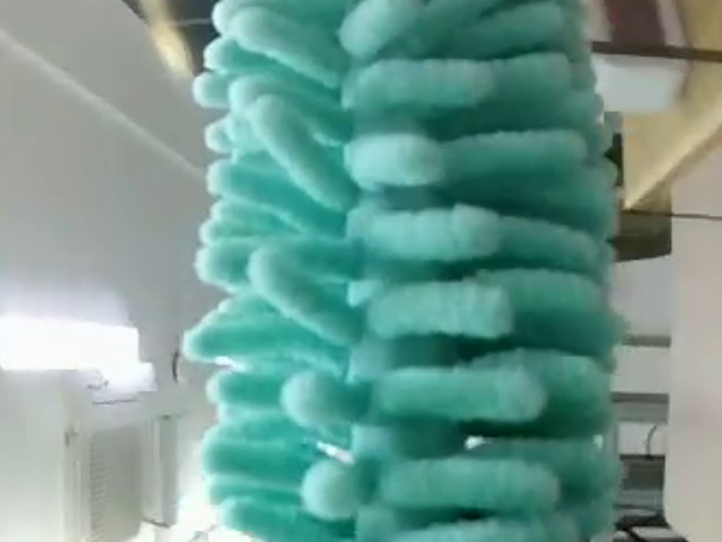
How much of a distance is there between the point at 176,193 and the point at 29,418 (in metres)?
1.472

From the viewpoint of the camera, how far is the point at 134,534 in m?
3.173

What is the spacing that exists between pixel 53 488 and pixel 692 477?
2322 millimetres

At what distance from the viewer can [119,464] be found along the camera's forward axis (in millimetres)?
3088

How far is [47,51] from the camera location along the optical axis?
2576 mm

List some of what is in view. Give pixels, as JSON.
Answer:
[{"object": "duster", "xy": [412, 311]}]

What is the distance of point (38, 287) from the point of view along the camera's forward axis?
2584mm

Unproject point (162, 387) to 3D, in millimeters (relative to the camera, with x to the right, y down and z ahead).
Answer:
(-896, 520, 3496)

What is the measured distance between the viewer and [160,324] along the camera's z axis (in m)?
3.512

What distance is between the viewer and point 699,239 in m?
0.940

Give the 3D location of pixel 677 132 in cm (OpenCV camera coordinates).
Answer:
(19.7, -9.1, 46.9)

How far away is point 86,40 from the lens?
283.4cm

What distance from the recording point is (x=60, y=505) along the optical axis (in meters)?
2.642
